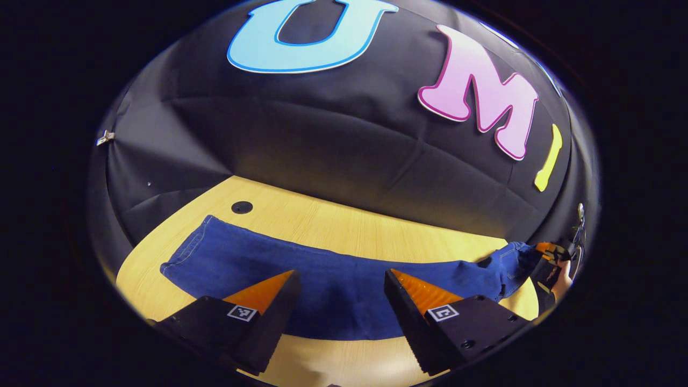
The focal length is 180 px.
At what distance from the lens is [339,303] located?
0.670 ft

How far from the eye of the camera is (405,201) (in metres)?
0.412

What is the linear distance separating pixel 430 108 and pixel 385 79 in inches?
3.81

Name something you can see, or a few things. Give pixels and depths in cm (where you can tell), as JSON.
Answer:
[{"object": "wooden table", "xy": [344, 226], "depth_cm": 37.7}, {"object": "jeans", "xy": [510, 260]}]

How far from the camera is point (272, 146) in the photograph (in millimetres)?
341

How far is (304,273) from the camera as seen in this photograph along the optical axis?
238mm

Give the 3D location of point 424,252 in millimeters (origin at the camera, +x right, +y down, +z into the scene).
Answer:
(189, 151, 351)

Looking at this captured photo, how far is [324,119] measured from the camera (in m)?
0.285

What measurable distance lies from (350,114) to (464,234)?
0.539m

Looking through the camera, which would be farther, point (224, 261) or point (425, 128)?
point (425, 128)

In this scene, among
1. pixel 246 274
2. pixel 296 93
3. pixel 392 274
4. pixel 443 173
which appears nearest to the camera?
pixel 392 274

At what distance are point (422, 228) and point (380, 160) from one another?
264 mm

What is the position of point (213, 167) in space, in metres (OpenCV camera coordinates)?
(-0.381, -0.096, 0.394)

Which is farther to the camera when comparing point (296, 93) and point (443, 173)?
point (443, 173)

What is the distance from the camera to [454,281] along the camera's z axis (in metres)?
0.271

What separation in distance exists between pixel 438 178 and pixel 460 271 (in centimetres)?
25.7

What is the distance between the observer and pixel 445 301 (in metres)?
0.075

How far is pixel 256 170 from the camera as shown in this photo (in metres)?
0.400
